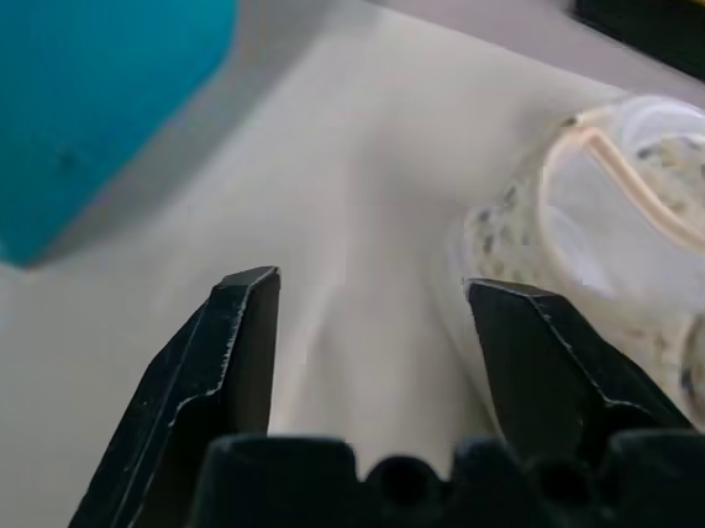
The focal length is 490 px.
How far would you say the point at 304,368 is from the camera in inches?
5.71

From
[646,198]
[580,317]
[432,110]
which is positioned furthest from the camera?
[432,110]

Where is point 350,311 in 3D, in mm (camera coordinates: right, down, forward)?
(-1, 15, 159)

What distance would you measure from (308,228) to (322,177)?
0.026 m

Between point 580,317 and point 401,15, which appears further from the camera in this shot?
point 401,15

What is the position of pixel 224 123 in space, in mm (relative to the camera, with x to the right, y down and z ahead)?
(-51, -56, 192)

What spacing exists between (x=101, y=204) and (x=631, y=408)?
0.159 metres

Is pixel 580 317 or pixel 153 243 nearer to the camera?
pixel 580 317

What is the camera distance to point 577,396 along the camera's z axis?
68 mm

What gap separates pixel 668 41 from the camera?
26.6 centimetres

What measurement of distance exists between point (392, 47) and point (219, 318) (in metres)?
0.199

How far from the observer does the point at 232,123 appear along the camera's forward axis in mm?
193

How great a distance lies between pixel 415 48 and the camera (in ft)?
0.772

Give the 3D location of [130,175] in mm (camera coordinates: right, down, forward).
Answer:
(-78, -31, 169)

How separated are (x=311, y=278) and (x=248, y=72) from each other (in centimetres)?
10.4

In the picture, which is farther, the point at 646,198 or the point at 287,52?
the point at 287,52

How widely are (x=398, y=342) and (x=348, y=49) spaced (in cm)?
14.3

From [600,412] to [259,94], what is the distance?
181 millimetres

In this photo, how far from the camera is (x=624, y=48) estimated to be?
0.269 metres

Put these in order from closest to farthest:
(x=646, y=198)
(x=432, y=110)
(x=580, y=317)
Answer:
1. (x=580, y=317)
2. (x=646, y=198)
3. (x=432, y=110)

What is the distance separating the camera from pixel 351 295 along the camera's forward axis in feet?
0.533

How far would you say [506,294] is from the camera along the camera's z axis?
8.9 cm

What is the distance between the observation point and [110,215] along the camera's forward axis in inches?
6.26
